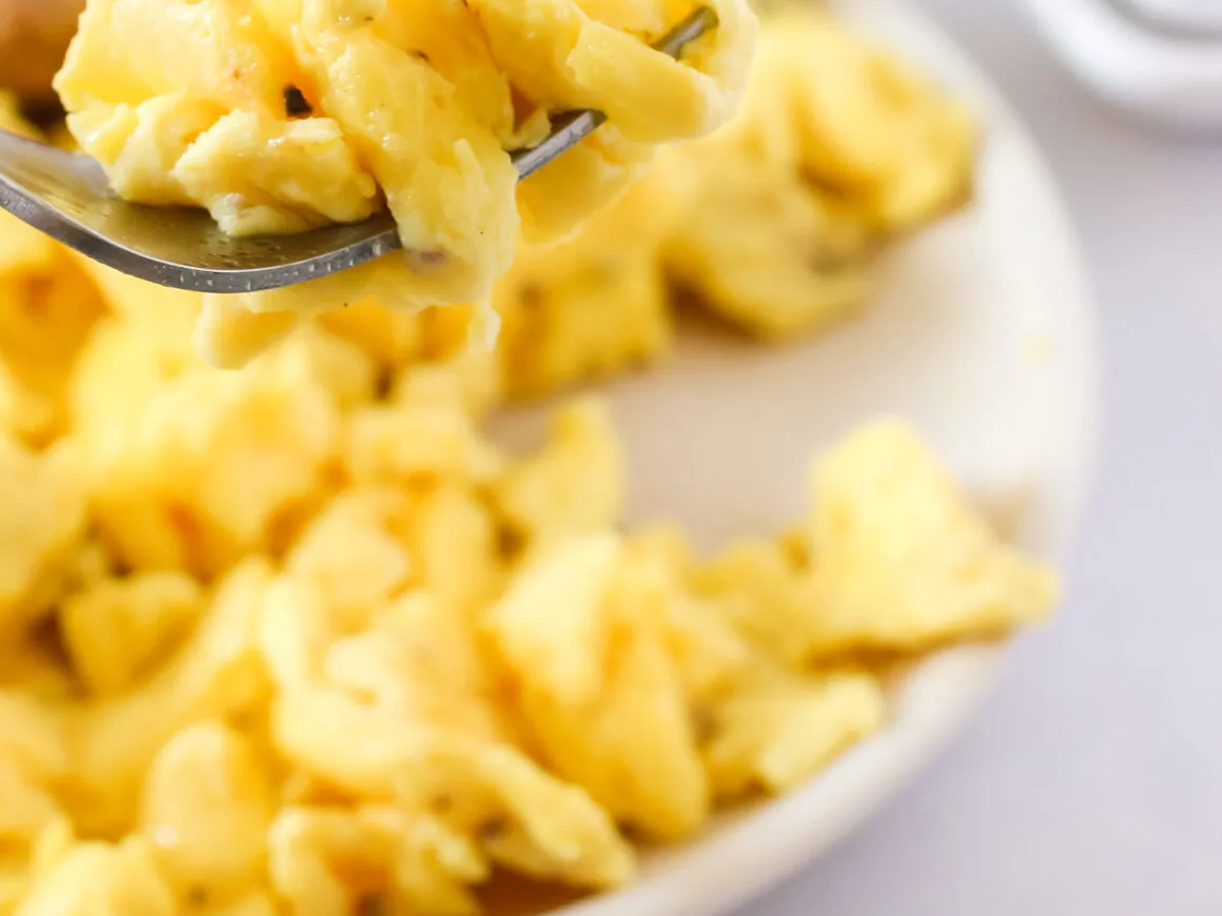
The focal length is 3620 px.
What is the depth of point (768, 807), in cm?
38.8
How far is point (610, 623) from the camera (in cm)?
39.7
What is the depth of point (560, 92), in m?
0.34
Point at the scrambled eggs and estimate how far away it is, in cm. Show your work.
Pixel: (394, 81)
Edges: (63, 102), (746, 59)
Size in the image = sqrt((746 - 63)^2 + (102 - 59)^2) = 684 px
Actual size ≈ 6.4 cm
Distance from the camera = focal length * actual size / size in the image = 3620 * 6.4 / 684 = 33.9 cm
